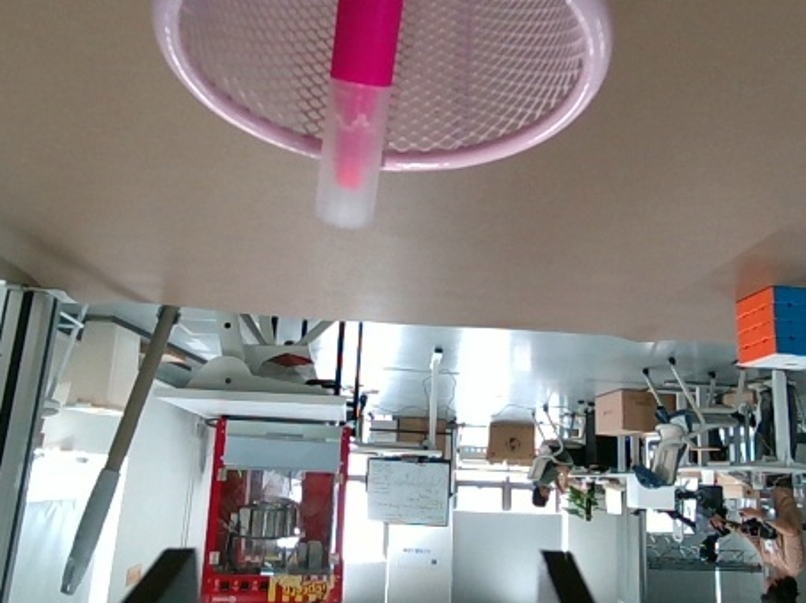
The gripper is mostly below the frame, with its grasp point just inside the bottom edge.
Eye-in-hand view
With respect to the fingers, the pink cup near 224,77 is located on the left.
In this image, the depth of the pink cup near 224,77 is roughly 14.9cm.
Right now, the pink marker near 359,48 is 12.1cm from the gripper tips.
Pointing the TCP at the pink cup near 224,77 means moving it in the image up.
